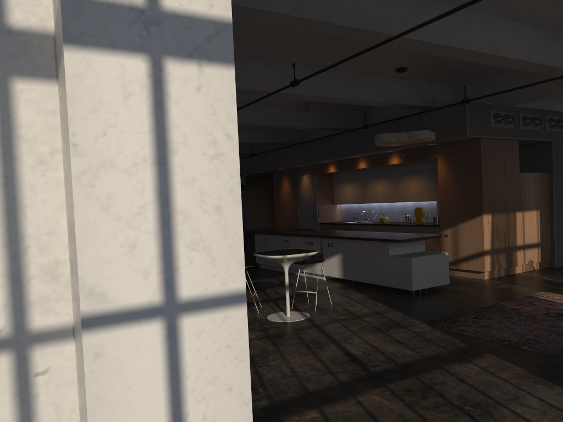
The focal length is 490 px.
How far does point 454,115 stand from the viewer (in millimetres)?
9090

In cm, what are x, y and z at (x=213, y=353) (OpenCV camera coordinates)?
(-23, 34, 124)

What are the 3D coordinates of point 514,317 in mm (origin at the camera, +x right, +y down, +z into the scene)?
(2792, 1257, 6390)

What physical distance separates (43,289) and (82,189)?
10.9 inches

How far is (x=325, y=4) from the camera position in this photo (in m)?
4.93

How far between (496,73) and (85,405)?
9.94 metres

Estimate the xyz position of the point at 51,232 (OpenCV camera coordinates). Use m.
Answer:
(-0.60, 0.03, 1.16)

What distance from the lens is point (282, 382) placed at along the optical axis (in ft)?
14.7

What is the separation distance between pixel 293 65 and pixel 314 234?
4229 millimetres

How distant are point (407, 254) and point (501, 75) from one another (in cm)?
402

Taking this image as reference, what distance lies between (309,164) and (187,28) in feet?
41.4

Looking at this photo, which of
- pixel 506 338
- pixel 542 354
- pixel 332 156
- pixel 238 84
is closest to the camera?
pixel 542 354

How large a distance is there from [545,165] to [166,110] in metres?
10.9

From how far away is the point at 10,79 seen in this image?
43.9 inches

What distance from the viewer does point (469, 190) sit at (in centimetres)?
948

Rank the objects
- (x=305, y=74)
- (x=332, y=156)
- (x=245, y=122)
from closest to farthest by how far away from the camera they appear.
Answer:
(x=305, y=74) → (x=245, y=122) → (x=332, y=156)

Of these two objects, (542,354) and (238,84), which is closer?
(542,354)

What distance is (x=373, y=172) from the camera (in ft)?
41.6

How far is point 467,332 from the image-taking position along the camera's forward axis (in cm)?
581

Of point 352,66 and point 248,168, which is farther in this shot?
point 248,168

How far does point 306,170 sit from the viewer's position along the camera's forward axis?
564 inches

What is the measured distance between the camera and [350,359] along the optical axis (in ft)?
16.6

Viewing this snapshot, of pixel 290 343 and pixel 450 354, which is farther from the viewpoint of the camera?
pixel 290 343
